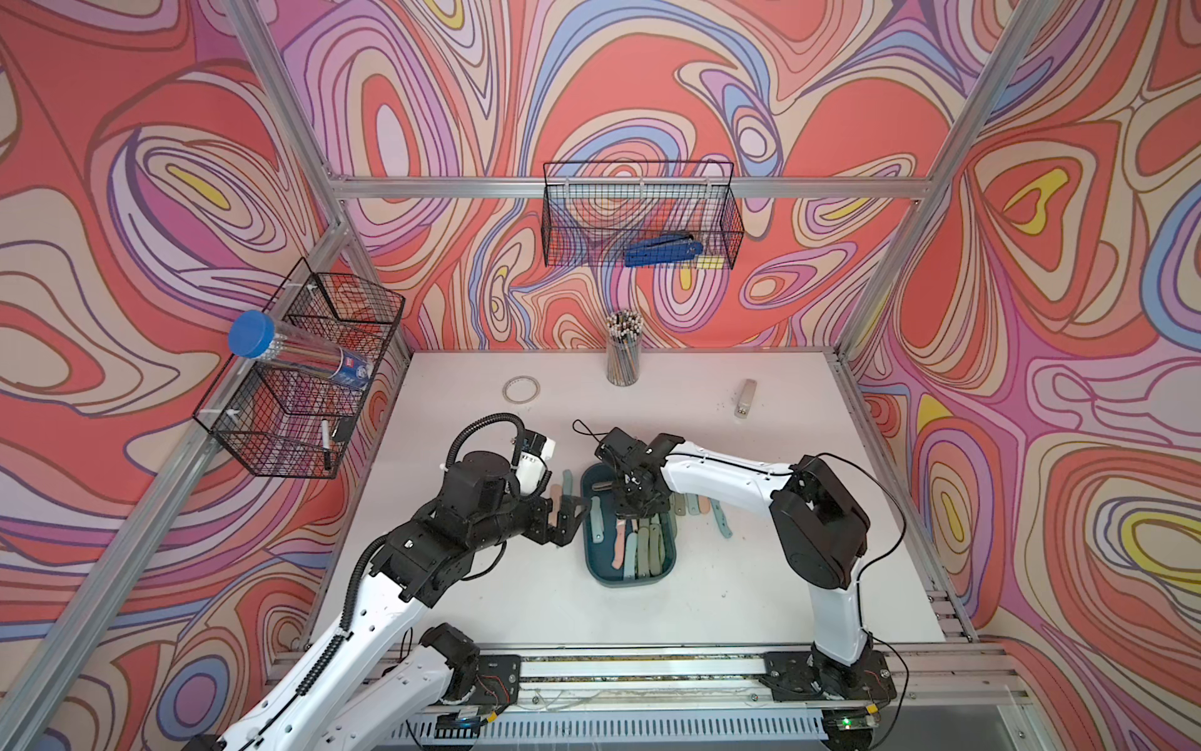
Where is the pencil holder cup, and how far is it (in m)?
(623, 328), 1.018 m
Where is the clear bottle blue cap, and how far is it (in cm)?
(254, 334), 63.3 cm
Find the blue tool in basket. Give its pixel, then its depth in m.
(679, 247), 0.922 m
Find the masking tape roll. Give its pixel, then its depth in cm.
(521, 390), 115.1 cm
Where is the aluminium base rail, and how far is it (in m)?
(568, 679), 0.759 m
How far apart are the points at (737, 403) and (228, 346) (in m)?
0.96
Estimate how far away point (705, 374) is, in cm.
118.5
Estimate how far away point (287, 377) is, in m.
0.69
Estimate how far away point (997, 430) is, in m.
0.78
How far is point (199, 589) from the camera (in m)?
0.63
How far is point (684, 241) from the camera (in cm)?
88.3
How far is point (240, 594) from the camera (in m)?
0.70
